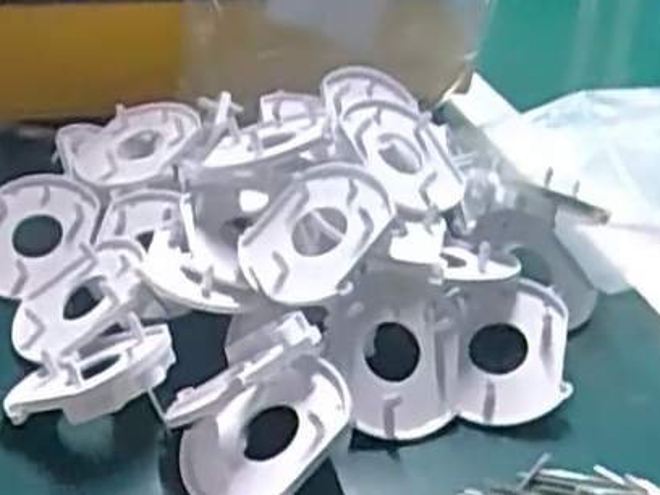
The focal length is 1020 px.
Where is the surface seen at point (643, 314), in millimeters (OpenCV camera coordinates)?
(162, 35, 530)

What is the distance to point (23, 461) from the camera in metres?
0.407

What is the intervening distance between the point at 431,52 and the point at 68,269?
14.22 inches

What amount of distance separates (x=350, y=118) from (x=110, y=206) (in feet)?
0.422

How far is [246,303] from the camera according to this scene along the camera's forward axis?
1.478 ft

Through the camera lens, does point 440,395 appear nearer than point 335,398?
No

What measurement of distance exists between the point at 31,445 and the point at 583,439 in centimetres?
22.9

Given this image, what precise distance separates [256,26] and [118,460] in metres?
0.358

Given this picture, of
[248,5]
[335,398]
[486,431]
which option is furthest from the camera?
[248,5]

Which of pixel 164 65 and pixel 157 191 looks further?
pixel 164 65

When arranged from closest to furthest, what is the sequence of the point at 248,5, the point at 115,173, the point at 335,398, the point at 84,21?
the point at 335,398 → the point at 115,173 → the point at 84,21 → the point at 248,5

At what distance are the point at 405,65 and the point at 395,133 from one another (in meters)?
0.228

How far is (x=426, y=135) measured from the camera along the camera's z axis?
20.70 inches

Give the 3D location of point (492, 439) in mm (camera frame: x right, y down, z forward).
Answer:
(68, 80, 428)

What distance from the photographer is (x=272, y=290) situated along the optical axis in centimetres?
43.4

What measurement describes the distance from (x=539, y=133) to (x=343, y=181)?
252 mm

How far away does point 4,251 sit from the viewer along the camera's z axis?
51.0 centimetres

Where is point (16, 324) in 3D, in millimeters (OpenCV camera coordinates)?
(-144, 35, 469)

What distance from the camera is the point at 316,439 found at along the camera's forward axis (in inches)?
15.08

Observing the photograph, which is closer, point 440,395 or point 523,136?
point 440,395

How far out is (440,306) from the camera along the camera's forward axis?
0.450m

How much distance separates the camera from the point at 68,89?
0.742 meters

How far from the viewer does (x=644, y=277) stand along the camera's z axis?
21.24 inches
